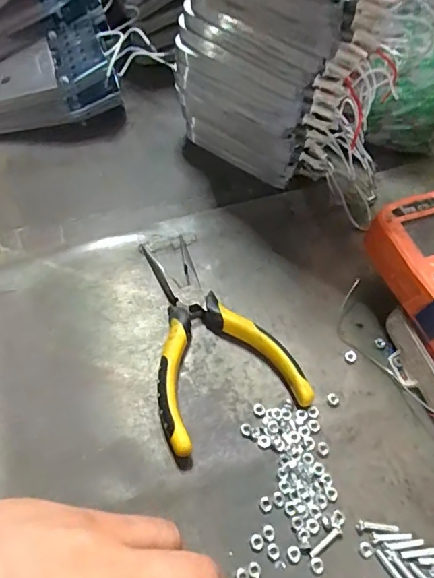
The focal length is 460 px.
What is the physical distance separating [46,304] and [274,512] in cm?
19.7

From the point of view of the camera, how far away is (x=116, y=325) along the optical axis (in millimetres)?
311

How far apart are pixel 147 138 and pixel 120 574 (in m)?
0.344

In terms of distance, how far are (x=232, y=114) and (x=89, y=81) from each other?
0.122 m

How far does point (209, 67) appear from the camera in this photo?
337 mm

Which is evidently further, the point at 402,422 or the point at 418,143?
the point at 418,143

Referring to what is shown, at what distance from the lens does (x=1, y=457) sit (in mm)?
264

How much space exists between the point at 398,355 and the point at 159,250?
0.183 m

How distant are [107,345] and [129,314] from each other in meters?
0.027

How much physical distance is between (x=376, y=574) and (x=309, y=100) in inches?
11.62

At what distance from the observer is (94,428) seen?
0.276 m

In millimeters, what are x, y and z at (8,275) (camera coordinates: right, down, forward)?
(-145, -9, 324)

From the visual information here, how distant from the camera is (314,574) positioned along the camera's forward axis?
244mm

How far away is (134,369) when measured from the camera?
29.6cm

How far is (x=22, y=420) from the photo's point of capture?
0.277 metres

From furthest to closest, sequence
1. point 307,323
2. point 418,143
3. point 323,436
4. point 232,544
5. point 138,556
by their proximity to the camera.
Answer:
1. point 418,143
2. point 307,323
3. point 323,436
4. point 232,544
5. point 138,556

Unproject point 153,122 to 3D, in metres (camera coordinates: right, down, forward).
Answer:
(-0.058, -0.152, 0.424)

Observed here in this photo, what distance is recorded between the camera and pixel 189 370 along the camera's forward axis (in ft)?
0.981

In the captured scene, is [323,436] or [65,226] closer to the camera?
[323,436]

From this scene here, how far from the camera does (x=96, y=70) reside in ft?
1.211

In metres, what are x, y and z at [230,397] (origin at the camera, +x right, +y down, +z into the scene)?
(0.009, 0.068, 0.293)

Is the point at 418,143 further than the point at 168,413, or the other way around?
the point at 418,143

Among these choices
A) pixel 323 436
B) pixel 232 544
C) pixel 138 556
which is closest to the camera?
pixel 138 556
